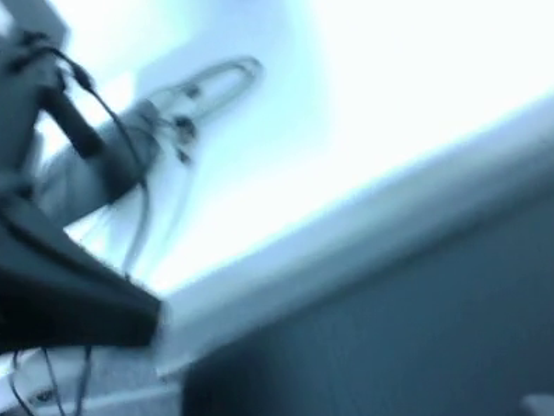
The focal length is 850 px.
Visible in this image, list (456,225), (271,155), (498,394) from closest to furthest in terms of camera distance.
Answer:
(498,394), (456,225), (271,155)

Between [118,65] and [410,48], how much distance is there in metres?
0.544

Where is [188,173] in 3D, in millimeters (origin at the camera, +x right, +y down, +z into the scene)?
(-86, -33, 821)

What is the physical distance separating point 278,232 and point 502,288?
18.6 centimetres

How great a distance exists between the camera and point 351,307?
60.4 cm

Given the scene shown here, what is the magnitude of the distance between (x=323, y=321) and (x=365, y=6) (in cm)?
43.8

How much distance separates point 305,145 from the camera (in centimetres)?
75.5

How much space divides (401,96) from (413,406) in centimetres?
31.8

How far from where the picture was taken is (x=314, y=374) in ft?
1.865

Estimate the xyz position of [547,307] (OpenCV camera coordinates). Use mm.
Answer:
(162, 60, 521)

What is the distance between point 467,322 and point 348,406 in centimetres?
9.2

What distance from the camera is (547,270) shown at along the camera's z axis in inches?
21.41

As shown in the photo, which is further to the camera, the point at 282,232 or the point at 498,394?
the point at 282,232

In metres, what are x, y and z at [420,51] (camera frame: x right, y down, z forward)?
(0.130, -0.143, 0.791)

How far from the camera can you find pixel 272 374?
1.928ft

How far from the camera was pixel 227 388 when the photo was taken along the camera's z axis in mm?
600

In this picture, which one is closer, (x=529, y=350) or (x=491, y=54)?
(x=529, y=350)

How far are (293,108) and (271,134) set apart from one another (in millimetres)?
38

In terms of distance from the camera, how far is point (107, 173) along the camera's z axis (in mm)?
857

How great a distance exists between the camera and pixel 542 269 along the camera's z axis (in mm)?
548

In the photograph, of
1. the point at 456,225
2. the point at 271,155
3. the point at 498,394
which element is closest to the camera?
the point at 498,394

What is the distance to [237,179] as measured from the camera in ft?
2.511
